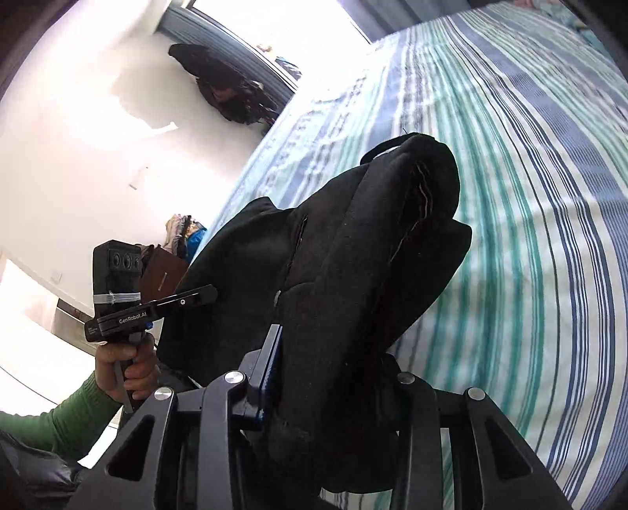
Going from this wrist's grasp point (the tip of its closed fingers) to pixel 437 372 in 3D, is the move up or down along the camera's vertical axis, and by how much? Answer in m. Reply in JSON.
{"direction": "down", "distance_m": 0.048}

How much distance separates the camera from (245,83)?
1758 millimetres

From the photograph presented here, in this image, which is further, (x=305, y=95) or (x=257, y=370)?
(x=305, y=95)

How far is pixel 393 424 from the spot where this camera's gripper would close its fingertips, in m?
0.073

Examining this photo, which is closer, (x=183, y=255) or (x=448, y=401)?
(x=448, y=401)

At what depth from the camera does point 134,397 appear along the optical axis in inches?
7.25

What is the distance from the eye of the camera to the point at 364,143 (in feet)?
1.300

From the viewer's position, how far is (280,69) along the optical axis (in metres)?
2.089

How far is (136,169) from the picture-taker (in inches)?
58.34

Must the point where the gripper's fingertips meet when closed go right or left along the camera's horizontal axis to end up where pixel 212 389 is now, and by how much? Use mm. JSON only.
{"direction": "left", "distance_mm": 35}

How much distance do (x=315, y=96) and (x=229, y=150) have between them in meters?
1.636

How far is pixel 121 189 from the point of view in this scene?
1.405 meters

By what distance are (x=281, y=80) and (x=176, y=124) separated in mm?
1194

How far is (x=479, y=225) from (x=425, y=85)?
0.409 metres

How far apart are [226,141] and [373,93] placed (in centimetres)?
209.9

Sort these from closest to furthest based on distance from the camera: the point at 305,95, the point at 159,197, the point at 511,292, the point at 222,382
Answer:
the point at 222,382 → the point at 511,292 → the point at 305,95 → the point at 159,197

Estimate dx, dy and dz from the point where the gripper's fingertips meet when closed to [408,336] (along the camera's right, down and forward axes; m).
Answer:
(0.078, 0.024, 0.065)

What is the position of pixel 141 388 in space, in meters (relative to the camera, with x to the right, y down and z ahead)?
(-0.202, 0.139, 0.194)

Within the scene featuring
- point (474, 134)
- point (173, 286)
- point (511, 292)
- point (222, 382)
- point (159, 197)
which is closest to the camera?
point (222, 382)

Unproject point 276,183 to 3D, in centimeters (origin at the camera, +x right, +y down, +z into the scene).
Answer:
(-9.8, -20.1, 55.0)

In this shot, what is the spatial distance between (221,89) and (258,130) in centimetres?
71.3

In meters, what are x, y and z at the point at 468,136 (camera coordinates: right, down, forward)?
(0.208, -0.180, 0.249)

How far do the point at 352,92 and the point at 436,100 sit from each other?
363 mm

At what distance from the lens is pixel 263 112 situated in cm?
201.8

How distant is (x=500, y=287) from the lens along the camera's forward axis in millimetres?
154

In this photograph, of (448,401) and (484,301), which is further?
(484,301)

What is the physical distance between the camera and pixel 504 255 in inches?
6.41
